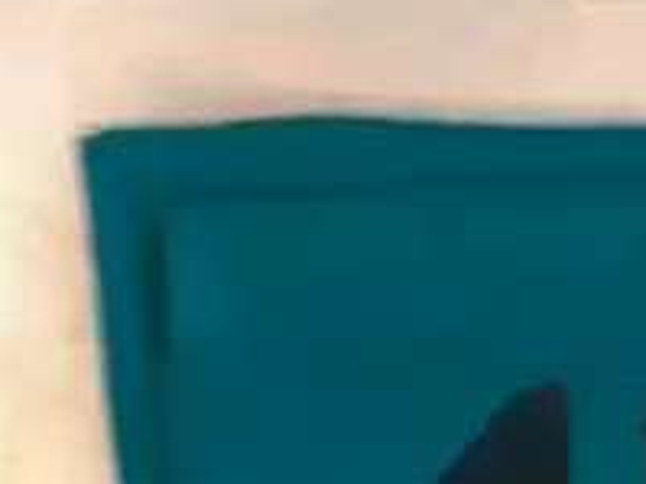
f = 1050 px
**Question:** From this vantage point, how far off is the spot at pixel (235, 177), in cm?
**Answer:** 14.9 cm

**Question:** Compute the norm of the vector from the spot at pixel (235, 177) to the spot at pixel (352, 332). Use cm.
**Answer:** 2.7 cm

**Question:** Guess how far the spot at pixel (53, 138) is from the lens. Use cm.
**Answer:** 14.9 cm

**Question:** How far does the spot at pixel (426, 313) lie from the point of view of this shot, in cm?
**Answer:** 15.0 cm

**Question:** Estimate the distance from the camera to the spot at pixel (495, 280). Use cm.
**Answer:** 15.0 cm

**Question:** How far off is the spot at pixel (352, 332) from whoever took this picture, in cm?
**Answer:** 15.1 cm

